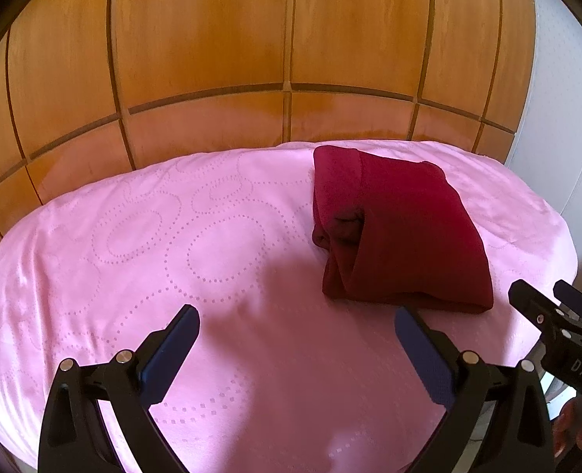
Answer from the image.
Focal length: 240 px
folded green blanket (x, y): not in view
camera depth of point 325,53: 0.417 m
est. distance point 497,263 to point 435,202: 0.162 m
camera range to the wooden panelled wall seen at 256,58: 0.399 m
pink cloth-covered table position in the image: 159,253
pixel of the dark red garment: 400,233
